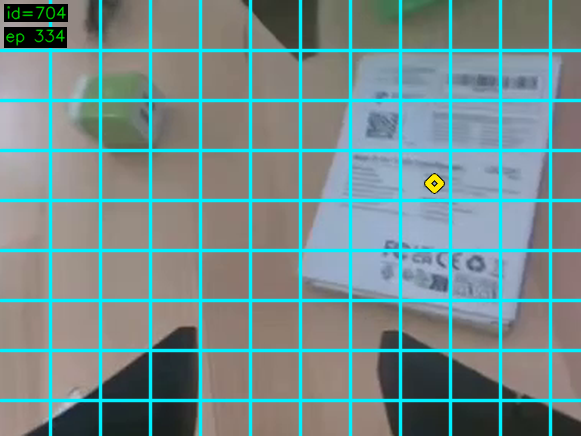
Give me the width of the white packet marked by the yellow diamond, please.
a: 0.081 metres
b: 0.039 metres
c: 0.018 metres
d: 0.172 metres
a
